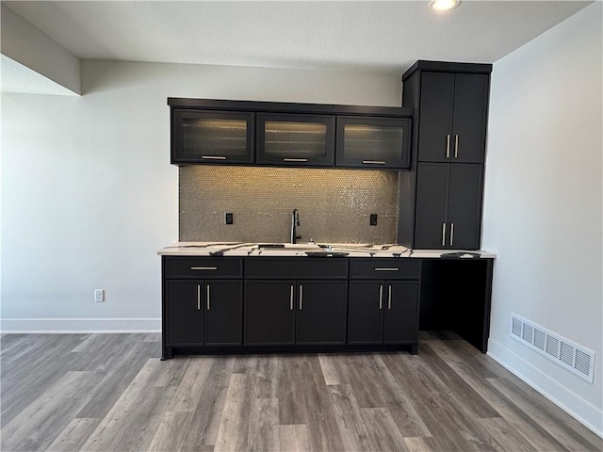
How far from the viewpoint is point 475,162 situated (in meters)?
3.26

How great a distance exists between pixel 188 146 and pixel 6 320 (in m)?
2.43

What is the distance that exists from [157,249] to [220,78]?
5.70ft

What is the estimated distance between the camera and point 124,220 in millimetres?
3473

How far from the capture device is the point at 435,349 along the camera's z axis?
10.7ft

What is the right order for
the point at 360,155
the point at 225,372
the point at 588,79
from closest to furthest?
1. the point at 588,79
2. the point at 225,372
3. the point at 360,155

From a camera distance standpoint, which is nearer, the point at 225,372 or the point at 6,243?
the point at 225,372

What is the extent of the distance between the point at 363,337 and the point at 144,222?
2287 millimetres

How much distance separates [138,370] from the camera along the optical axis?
2.76 m

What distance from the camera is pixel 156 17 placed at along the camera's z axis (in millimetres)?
2502

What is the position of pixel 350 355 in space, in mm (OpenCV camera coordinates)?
(414, 1105, 3098)

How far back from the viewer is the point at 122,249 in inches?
137

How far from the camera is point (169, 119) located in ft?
11.2

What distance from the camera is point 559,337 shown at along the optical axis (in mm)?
2416

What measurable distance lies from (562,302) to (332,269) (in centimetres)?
160

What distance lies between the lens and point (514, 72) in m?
2.91

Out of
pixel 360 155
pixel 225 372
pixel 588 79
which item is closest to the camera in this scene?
pixel 588 79

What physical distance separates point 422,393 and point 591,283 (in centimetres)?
125

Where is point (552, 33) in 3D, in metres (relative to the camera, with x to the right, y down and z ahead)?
(1.75, -1.34, 2.53)

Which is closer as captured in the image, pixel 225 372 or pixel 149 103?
pixel 225 372

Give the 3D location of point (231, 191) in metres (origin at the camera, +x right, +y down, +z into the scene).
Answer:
(-0.68, -0.33, 3.51)

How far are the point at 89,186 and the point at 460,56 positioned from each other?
351 cm

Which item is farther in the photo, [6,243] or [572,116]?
[6,243]
